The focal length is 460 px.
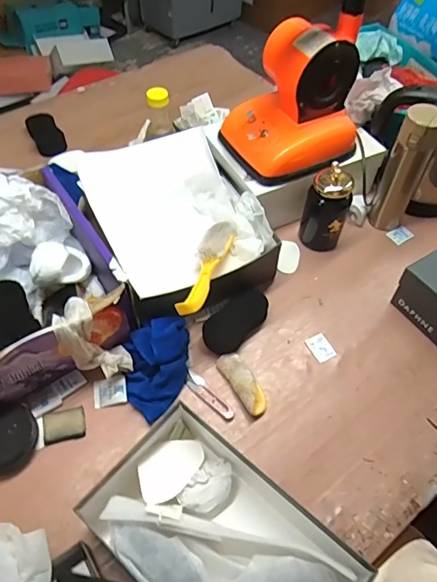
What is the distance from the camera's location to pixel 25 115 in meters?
1.10

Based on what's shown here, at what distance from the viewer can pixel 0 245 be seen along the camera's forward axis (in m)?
0.69

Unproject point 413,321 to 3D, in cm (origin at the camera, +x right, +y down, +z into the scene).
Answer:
(32.8, 5.1, 77.1)

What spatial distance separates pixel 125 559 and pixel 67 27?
8.565 feet

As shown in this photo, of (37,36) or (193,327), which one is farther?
(37,36)

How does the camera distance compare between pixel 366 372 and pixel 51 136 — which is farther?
pixel 51 136

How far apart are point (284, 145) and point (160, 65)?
0.66 metres

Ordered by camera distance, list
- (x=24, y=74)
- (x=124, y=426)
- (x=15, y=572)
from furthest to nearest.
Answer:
1. (x=24, y=74)
2. (x=124, y=426)
3. (x=15, y=572)

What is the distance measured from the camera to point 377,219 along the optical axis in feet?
2.99

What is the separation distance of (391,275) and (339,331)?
157mm

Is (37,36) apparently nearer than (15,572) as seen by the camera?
No

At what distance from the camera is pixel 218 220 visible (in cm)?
81.2

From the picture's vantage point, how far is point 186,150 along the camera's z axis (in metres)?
0.87

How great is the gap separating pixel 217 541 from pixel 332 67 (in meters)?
0.71

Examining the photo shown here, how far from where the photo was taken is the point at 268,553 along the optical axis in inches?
20.84

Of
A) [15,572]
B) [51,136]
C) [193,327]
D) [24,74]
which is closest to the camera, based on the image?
[15,572]

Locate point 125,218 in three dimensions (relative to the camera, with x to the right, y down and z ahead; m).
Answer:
(-0.168, -0.130, 0.824)

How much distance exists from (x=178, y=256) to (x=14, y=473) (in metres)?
0.41

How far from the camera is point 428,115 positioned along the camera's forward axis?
2.377ft

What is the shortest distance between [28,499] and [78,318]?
9.70 inches

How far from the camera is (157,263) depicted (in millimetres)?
783

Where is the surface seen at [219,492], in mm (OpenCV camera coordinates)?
(2, 262, 594)

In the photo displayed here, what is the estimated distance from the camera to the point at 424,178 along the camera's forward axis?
88.6cm
